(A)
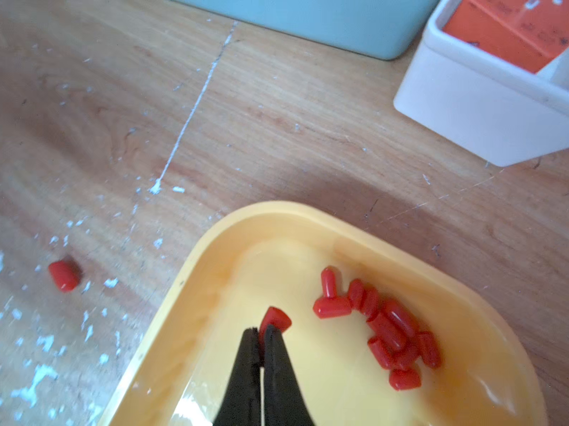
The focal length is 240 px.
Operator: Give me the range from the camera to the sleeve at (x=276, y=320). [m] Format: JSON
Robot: {"estimate_m": 0.090}
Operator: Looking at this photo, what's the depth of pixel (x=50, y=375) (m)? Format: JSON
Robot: {"estimate_m": 0.165}
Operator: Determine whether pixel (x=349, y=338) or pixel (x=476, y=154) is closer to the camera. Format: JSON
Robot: {"estimate": "pixel (x=349, y=338)"}
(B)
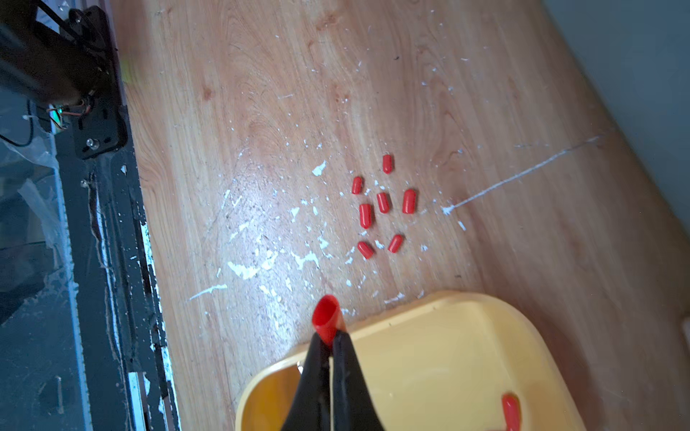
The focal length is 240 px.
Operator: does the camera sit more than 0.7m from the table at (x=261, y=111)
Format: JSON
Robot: {"estimate": false}
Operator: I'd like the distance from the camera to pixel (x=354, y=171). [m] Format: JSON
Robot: {"estimate_m": 0.269}
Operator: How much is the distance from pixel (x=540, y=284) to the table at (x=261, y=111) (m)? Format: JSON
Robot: {"estimate_m": 0.344}
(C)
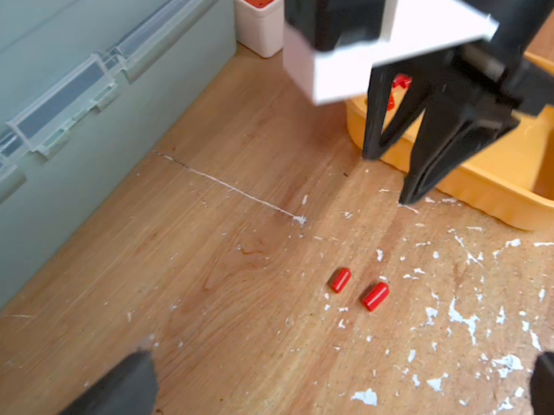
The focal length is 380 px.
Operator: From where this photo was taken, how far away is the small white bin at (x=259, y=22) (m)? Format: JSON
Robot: {"estimate_m": 0.398}
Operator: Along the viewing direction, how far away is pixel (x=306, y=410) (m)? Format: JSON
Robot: {"estimate_m": 0.287}
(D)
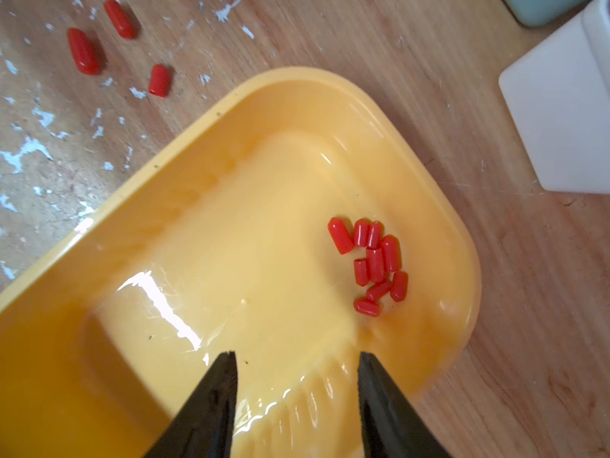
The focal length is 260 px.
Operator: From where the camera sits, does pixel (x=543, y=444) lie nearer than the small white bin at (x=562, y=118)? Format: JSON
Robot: {"estimate": false}
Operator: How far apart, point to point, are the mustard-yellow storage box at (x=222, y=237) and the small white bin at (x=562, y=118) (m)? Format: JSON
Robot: {"estimate_m": 0.240}
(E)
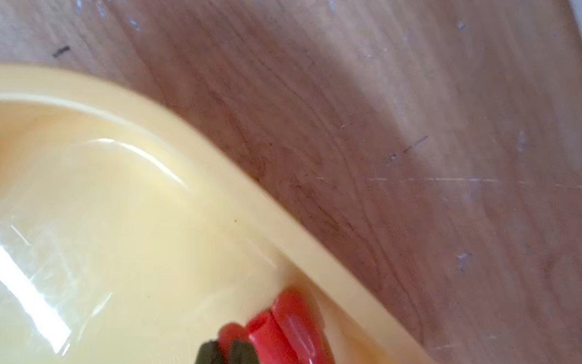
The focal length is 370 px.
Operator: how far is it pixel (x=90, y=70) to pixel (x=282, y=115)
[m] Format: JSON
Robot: {"estimate_m": 0.067}
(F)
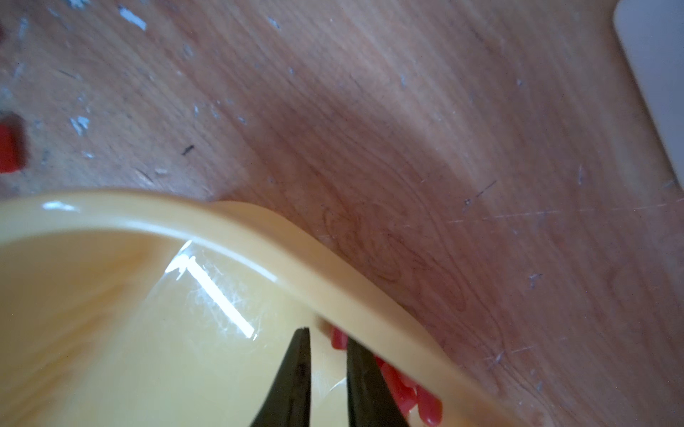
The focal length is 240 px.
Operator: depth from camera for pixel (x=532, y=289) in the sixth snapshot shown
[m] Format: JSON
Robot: {"estimate_m": 0.119}
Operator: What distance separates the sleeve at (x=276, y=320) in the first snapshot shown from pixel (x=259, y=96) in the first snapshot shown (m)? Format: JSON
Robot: {"estimate_m": 0.183}
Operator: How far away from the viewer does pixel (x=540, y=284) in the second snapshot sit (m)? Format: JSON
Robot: {"estimate_m": 0.230}
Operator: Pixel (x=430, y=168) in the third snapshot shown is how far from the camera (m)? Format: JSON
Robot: {"estimate_m": 0.222}
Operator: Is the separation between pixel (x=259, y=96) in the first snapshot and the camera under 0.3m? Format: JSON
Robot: {"estimate": true}
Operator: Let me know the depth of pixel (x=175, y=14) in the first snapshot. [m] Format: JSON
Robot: {"estimate_m": 0.234}
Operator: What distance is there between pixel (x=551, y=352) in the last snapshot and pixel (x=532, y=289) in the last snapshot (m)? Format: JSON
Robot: {"estimate_m": 0.036}
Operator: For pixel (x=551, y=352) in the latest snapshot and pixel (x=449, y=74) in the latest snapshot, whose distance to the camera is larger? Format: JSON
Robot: {"estimate": "pixel (x=551, y=352) in the latest snapshot"}
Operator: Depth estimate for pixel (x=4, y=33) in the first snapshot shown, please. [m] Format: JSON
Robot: {"estimate_m": 0.234}
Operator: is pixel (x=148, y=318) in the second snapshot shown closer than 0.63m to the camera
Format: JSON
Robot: {"estimate": true}
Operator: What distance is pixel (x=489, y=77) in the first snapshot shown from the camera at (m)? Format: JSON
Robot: {"estimate_m": 0.140}
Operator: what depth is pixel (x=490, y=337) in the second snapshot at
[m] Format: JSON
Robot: {"estimate_m": 0.231}
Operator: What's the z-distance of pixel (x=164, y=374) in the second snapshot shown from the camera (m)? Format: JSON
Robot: {"estimate_m": 0.284}
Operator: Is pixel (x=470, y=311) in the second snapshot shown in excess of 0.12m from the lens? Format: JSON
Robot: {"estimate": true}
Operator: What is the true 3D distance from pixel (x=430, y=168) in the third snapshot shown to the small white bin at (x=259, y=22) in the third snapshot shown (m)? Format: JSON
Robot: {"estimate_m": 0.267}
